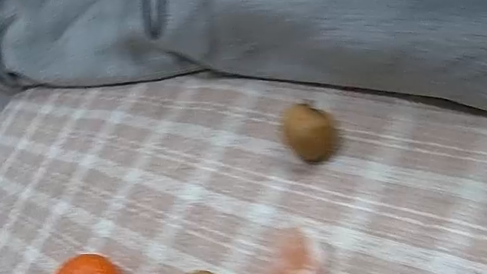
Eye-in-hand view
### To pick up the brown fruit seen at x=310, y=130, how wide is it across? Measure in cm. Roughly is fine. Write numbers in words.
three centimetres

